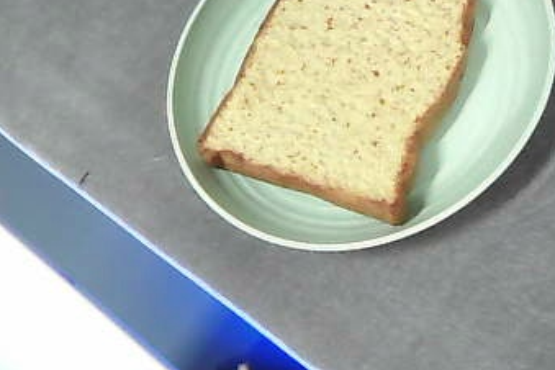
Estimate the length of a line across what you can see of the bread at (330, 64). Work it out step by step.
Physical size ≈ 10.8 cm
Edge pixels: (257, 35), (444, 109)
Size in pixels = √((444 − 257)² + (109 − 35)²) = 201 px
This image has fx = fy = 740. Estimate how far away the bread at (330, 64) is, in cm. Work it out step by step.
Distance = focal length × physical size ÷ size in pixels = 740 × 10.8 ÷ 201 = 39.8 cm
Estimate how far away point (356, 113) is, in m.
0.365
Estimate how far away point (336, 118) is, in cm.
36.8
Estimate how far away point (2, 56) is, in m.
0.493
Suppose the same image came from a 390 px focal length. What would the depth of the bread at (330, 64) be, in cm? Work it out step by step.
Distance = focal length × physical size ÷ size in pixels = 390 × 10.8 ÷ 201 = 21.0 cm
